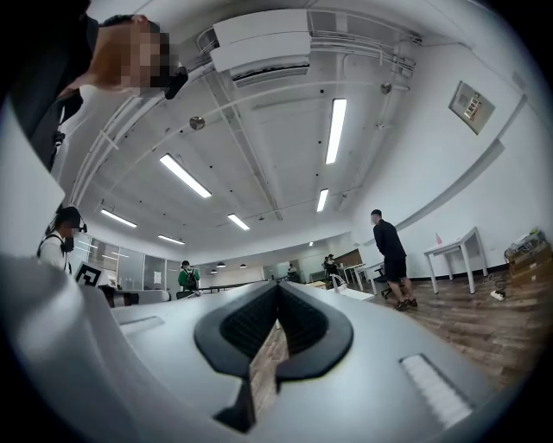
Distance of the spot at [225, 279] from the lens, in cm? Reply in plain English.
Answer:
Looking through the camera, the spot at [225, 279] is about 550.6 centimetres away.
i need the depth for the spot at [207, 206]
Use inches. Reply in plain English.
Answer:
The spot at [207, 206] lies at roughly 161.4 inches from the camera.
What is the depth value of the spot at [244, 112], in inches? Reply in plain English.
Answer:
The camera sees the spot at [244, 112] at a depth of 69.0 inches.
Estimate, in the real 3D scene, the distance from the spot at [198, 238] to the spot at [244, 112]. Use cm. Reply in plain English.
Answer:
As the crow flies, the spot at [198, 238] to the spot at [244, 112] is 602.3 centimetres.
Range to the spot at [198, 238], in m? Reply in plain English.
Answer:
The camera sees the spot at [198, 238] at a depth of 5.825 metres.
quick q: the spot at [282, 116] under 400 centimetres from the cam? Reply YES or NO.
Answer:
YES
